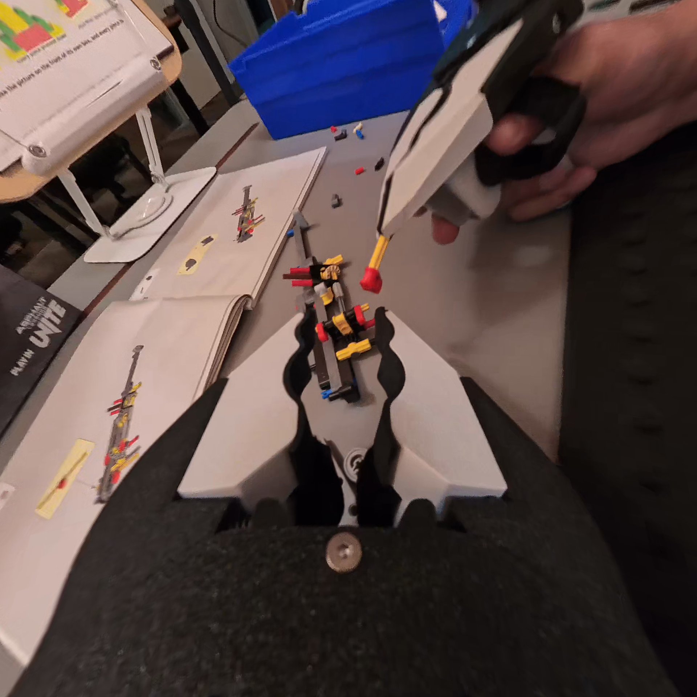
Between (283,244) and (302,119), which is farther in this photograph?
(302,119)

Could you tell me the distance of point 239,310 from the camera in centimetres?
25.6

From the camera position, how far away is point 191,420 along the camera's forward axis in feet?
0.259

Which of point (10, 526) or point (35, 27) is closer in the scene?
point (10, 526)

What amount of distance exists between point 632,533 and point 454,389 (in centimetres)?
8.5

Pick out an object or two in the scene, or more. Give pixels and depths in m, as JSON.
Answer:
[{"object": "half-built model", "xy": [331, 339], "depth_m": 0.208}, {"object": "open booklet", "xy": [211, 264], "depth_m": 0.326}, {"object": "table", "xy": [471, 301], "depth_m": 0.196}, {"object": "red cap", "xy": [370, 281], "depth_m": 0.137}]

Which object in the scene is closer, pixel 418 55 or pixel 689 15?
pixel 689 15

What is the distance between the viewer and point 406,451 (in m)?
0.071

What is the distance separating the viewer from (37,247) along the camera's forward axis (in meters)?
2.704

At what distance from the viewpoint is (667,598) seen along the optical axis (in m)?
0.092

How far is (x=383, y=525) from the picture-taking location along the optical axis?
5.71 inches

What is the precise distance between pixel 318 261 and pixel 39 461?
11.74 inches

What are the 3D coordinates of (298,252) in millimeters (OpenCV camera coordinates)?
(-48, -93, 282)

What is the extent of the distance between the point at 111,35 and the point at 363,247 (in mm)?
422

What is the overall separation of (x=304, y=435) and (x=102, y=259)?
54.0 centimetres

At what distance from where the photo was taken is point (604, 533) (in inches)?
4.15

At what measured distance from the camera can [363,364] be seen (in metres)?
0.199

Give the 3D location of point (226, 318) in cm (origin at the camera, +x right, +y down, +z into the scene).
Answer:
(-10.2, -2.5, 24.3)
